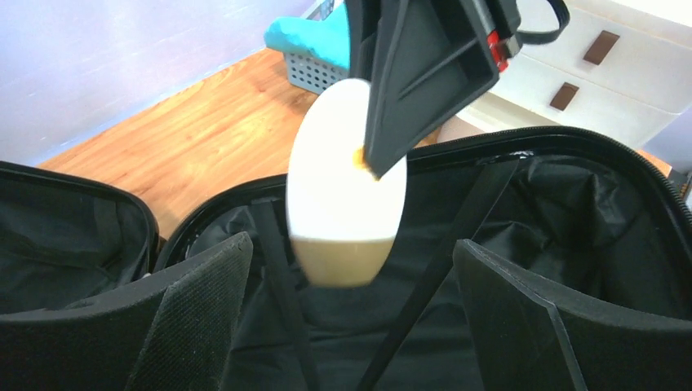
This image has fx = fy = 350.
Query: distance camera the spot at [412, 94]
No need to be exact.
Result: 166 mm
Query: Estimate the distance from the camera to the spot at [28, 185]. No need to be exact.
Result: 364 mm
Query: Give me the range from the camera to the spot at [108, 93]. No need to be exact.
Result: 514 mm
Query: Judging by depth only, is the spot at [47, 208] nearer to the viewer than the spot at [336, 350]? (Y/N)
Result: N
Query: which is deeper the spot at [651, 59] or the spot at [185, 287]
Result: the spot at [651, 59]
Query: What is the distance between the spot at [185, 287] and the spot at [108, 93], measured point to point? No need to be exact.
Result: 554 mm
